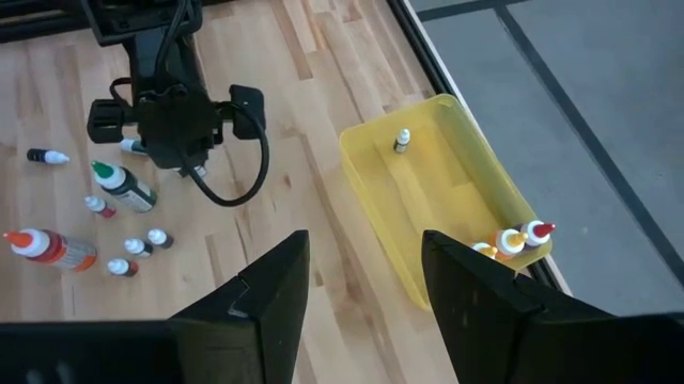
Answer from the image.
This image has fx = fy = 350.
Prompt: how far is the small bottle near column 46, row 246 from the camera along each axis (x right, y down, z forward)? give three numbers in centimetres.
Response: (-31.0, 6.1, 36.4)

